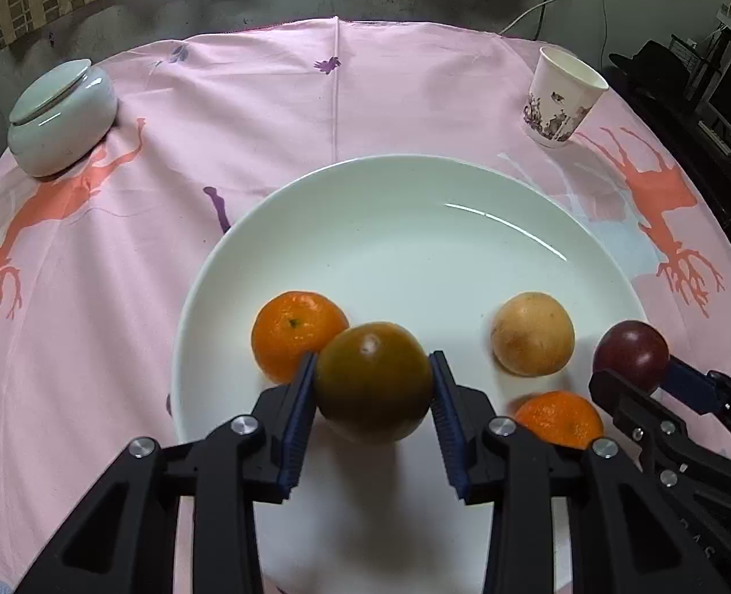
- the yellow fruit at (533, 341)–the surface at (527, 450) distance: 3.8 inches
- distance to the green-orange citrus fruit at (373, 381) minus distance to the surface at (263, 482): 1.2 inches
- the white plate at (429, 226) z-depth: 8.4 inches
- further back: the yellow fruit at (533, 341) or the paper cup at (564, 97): the paper cup
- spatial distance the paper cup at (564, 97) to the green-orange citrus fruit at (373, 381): 11.4 inches
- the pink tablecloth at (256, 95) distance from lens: 11.3 inches
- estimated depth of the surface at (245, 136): 10.2 inches
